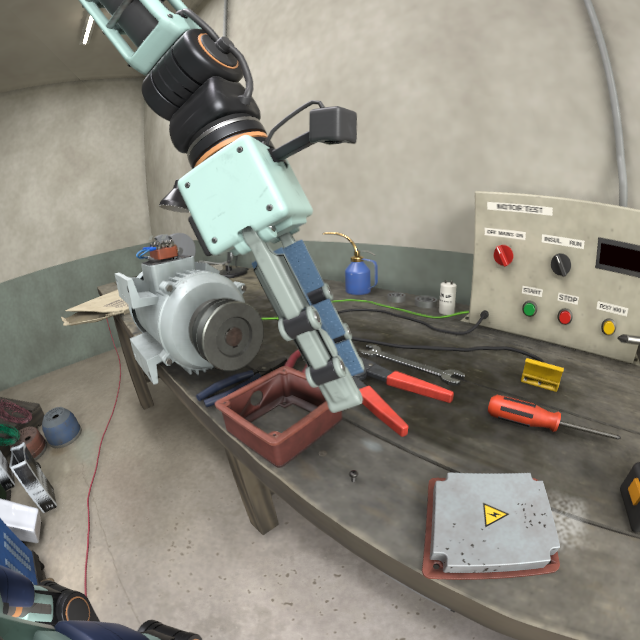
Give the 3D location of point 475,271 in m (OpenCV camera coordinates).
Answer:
(0.337, -0.105, 0.616)

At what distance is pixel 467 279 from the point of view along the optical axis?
0.795m

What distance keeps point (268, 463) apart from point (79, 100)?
3.382 m

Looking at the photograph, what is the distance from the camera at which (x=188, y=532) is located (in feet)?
3.066

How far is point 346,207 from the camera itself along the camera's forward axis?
1019 millimetres

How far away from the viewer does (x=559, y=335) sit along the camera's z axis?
0.510m

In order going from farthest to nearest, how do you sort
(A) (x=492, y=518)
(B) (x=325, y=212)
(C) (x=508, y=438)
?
(B) (x=325, y=212) > (C) (x=508, y=438) > (A) (x=492, y=518)

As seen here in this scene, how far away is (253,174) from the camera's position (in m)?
0.169

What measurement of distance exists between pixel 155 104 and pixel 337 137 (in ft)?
0.507

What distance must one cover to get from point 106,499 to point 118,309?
0.901 meters

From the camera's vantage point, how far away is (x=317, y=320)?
8.01 inches

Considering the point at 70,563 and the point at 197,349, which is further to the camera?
the point at 70,563

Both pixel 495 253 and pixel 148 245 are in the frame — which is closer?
pixel 495 253

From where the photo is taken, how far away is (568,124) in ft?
1.518

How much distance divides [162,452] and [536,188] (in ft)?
6.022

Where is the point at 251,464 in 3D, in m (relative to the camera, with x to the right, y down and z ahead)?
(-0.084, 0.177, 0.348)

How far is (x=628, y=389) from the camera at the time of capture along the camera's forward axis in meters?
0.339

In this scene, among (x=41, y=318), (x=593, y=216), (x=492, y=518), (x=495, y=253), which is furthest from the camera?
(x=41, y=318)

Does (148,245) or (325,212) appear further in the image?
(148,245)

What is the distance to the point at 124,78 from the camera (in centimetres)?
197.3

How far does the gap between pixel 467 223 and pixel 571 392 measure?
0.528 meters

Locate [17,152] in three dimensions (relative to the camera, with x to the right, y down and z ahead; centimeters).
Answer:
(-261.6, -144.8, 149.9)

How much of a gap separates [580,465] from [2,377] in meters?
3.585
